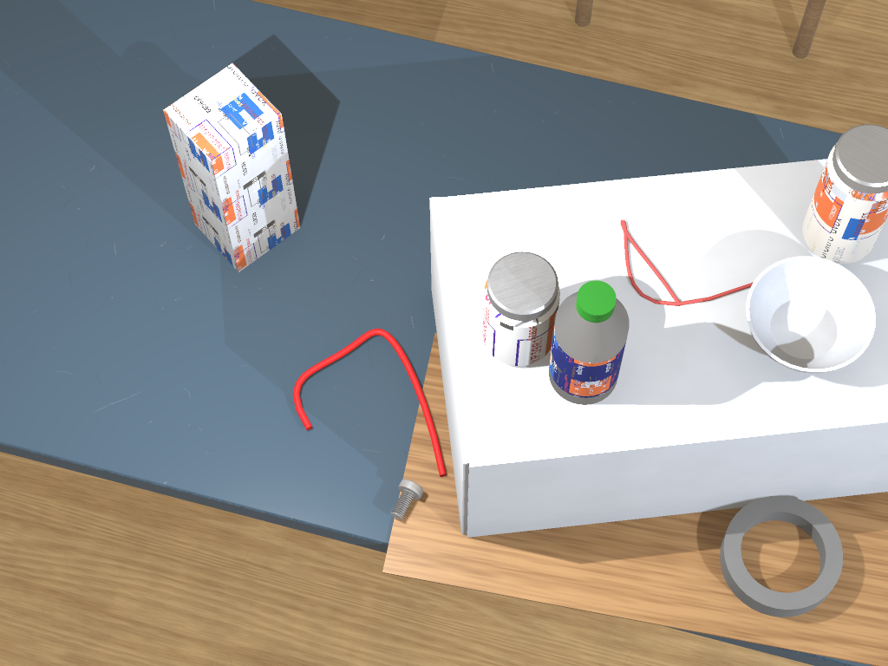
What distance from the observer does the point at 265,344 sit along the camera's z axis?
1623mm

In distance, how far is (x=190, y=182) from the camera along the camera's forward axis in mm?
1582

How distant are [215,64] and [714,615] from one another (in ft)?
2.513

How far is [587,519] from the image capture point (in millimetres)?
1527

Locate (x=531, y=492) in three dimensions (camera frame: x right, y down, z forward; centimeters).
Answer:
(7.5, 13.7, 144.4)

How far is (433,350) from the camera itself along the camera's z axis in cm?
161.6

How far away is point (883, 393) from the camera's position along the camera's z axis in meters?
1.400

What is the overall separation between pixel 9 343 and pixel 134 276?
0.137 metres

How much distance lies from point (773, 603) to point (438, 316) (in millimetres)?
397

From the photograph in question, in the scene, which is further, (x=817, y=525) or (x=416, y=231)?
(x=416, y=231)

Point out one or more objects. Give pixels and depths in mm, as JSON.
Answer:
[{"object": "jar", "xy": [520, 309], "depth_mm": 1323}]

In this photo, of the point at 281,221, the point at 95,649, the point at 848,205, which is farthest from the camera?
the point at 95,649

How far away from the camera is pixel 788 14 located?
2.932m

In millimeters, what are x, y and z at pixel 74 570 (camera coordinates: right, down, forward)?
(-552, 354, 2501)

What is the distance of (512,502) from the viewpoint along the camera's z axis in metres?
1.463

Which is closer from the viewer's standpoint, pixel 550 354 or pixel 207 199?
pixel 550 354

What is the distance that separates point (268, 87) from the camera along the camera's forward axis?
68.91 inches

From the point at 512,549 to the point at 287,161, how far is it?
41.4 centimetres
